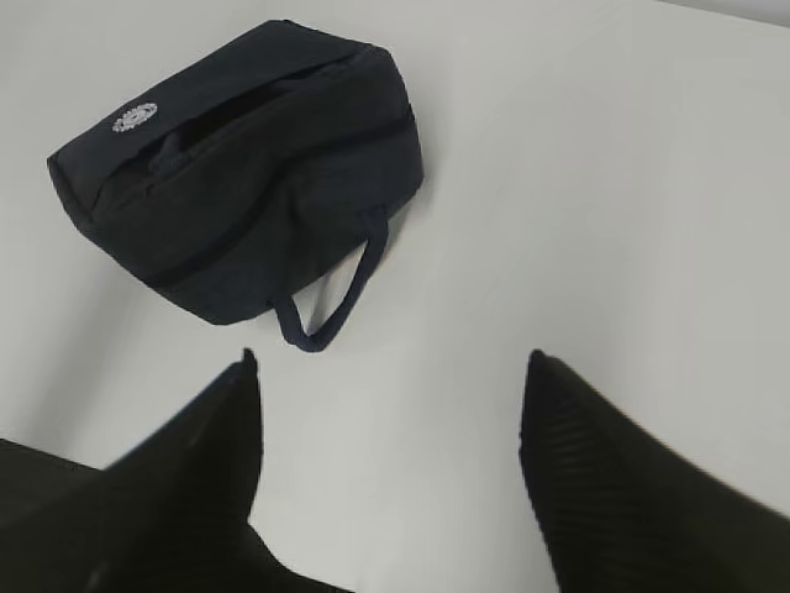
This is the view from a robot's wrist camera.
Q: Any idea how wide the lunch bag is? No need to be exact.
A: around 21 cm
